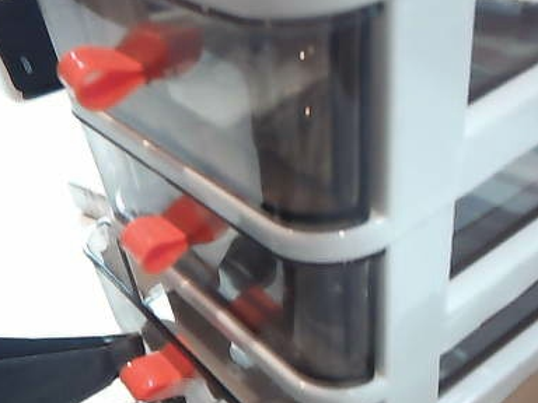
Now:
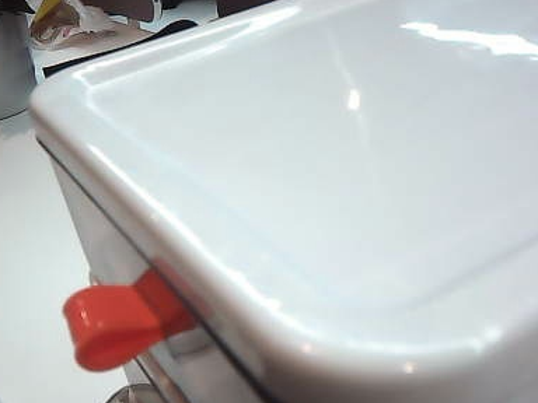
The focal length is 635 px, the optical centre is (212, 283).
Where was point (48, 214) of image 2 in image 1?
out of view
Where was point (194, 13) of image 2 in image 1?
out of view
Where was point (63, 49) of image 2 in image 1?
out of view
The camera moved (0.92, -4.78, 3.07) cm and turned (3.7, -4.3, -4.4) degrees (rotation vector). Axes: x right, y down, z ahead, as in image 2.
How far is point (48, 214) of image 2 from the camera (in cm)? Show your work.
Match in image 1: out of view, so can't triangulate
Estimated depth ≈ 64.3 cm
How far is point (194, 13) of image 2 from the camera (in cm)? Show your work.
Match in image 1: out of view, so can't triangulate
Estimated depth ≈ 118.1 cm
